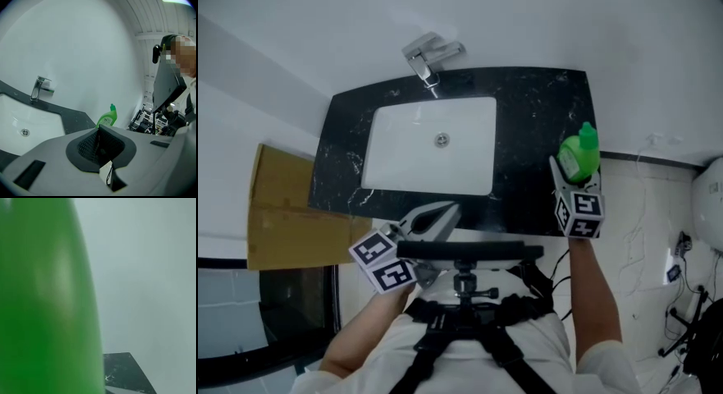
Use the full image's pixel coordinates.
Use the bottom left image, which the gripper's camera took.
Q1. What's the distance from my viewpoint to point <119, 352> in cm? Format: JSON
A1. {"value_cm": 37}

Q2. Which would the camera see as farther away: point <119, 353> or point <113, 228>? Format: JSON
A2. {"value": "point <113, 228>"}

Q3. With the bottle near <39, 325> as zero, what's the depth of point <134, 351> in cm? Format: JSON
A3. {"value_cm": 33}

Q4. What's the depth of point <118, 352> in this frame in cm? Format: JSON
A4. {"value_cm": 37}

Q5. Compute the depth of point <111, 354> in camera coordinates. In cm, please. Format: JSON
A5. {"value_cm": 35}

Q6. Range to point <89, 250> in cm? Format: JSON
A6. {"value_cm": 46}

